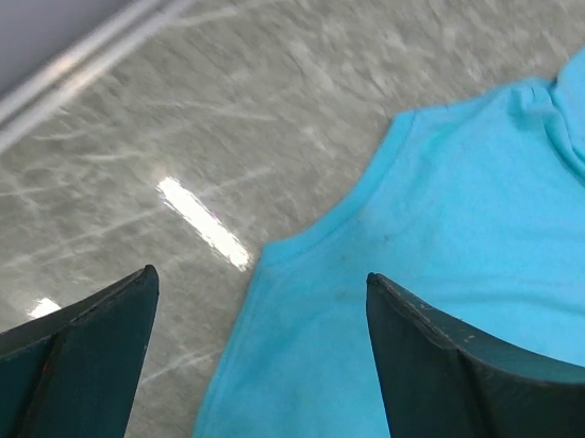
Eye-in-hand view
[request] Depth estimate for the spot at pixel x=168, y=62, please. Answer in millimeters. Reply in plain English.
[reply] The camera sees the spot at pixel x=168, y=62 at a depth of 305 mm.
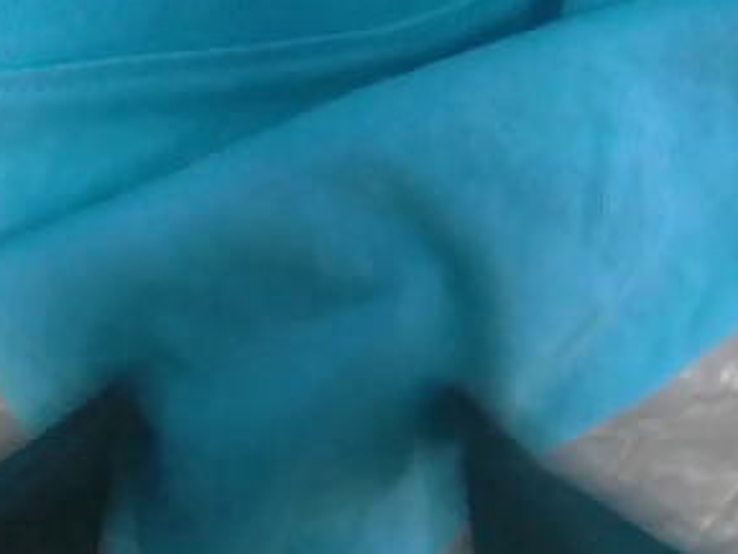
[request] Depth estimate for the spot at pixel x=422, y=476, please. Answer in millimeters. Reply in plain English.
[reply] The camera sees the spot at pixel x=422, y=476 at a depth of 153 mm.
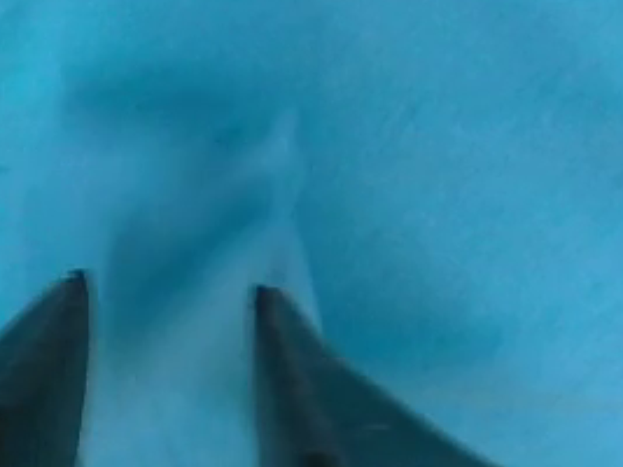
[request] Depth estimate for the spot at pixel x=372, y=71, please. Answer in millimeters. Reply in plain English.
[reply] The camera sees the spot at pixel x=372, y=71 at a depth of 197 mm.
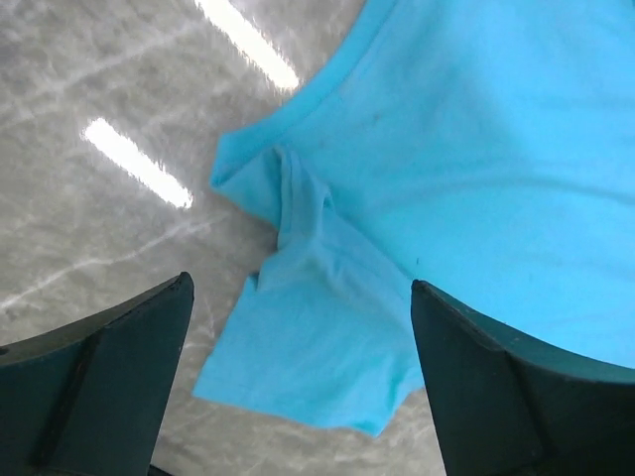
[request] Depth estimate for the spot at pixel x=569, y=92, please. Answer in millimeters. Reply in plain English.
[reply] The camera sees the spot at pixel x=569, y=92 at a depth of 267 mm.
